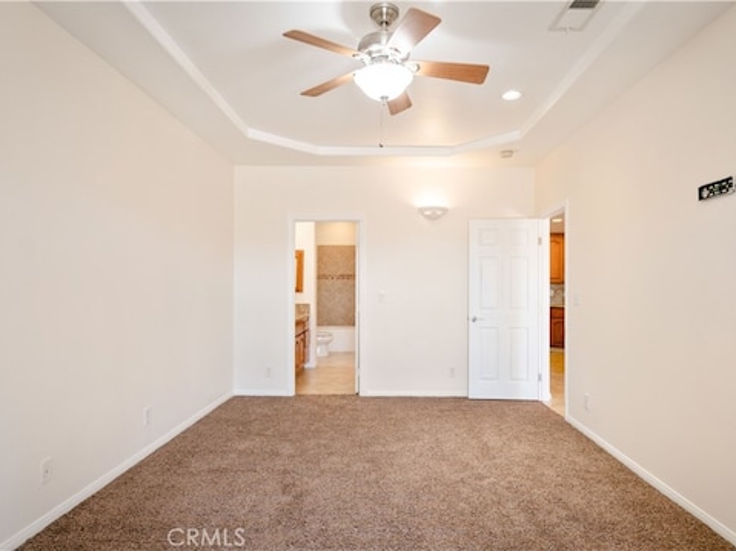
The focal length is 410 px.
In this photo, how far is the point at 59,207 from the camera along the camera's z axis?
7.41 feet

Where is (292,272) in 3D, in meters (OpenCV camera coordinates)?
(-0.85, -0.04, 4.68)

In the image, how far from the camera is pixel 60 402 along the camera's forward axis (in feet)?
7.42

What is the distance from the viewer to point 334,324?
7646mm

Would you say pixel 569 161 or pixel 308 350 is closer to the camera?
pixel 569 161

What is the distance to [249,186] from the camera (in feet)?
15.4

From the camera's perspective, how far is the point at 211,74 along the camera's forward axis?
112 inches

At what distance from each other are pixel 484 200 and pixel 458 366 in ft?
6.28

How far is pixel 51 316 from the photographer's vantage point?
2.20m

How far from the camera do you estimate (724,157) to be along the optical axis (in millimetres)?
1906

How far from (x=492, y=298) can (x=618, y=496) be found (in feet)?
7.70

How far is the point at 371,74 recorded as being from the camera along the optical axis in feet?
6.40

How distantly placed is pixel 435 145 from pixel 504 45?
173 centimetres

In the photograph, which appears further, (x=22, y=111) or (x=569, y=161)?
(x=569, y=161)

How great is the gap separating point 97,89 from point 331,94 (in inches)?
57.6

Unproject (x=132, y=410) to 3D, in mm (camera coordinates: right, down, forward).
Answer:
(-1608, 929, 2880)

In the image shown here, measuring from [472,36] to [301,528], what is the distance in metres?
2.86

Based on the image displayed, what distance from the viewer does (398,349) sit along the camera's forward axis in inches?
181

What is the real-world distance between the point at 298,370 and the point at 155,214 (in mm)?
3346

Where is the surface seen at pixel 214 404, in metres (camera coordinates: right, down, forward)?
(-1.54, 1.30, 4.19)

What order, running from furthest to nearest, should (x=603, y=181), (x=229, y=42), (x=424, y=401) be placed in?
1. (x=424, y=401)
2. (x=603, y=181)
3. (x=229, y=42)

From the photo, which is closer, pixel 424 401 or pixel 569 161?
pixel 569 161

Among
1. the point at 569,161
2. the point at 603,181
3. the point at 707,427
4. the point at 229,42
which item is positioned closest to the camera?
the point at 707,427
